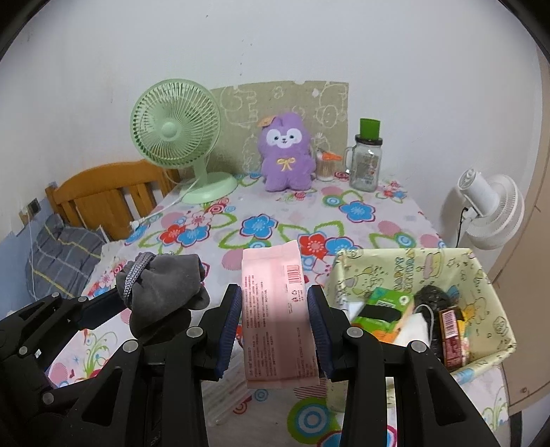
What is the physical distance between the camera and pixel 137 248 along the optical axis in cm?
40.6

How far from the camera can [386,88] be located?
0.489 m

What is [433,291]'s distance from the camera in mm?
206

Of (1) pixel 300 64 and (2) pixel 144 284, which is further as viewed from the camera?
(1) pixel 300 64

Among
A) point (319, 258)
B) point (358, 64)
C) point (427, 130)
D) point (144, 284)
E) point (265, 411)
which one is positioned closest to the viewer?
point (144, 284)

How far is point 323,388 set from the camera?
7.16 inches

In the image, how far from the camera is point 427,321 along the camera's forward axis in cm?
18.7

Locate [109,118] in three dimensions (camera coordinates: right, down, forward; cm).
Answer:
(-61.3, -40.3, 56.4)

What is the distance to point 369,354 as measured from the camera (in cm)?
6.0

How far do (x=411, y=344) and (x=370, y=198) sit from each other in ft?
1.617

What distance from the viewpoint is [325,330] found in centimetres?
7.9

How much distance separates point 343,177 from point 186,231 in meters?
0.456

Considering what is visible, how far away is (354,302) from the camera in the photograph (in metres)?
0.257

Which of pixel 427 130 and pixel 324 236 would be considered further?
pixel 427 130

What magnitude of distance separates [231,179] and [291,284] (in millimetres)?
523

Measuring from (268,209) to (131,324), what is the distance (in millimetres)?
413

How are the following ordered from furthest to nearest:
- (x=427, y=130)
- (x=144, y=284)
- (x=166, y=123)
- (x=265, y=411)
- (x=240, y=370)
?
(x=427, y=130), (x=166, y=123), (x=240, y=370), (x=265, y=411), (x=144, y=284)

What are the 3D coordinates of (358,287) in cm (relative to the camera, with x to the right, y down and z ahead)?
(10.1, 7.6, 24.0)

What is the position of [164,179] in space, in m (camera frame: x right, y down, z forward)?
(-0.376, -0.156, 0.665)

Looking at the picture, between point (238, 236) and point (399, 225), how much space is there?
0.337 metres

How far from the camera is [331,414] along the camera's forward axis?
6.11 inches

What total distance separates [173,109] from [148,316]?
0.427m

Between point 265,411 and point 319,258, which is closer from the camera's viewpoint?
point 265,411
